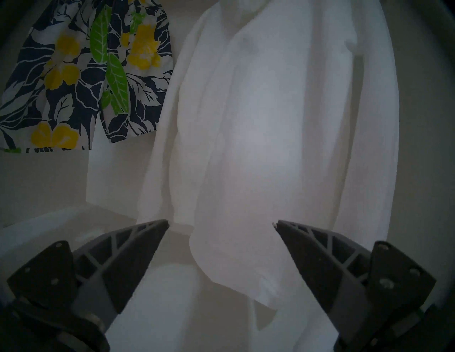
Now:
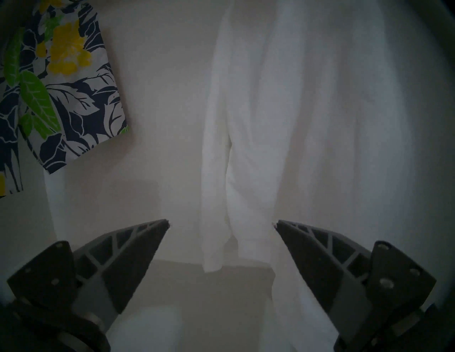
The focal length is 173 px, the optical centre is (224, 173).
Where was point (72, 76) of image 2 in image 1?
[144, 72]
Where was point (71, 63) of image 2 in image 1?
[145, 61]
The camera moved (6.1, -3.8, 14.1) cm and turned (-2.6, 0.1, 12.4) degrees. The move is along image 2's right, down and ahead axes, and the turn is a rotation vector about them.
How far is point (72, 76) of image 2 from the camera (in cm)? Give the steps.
Same point in image 1: (144, 72)
Lens distortion: too large to triangulate
Depth by eye ≈ 34.5 cm
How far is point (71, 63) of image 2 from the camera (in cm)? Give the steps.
Same point in image 1: (145, 61)
Lens distortion: too large to triangulate
Depth by eye ≈ 33.5 cm
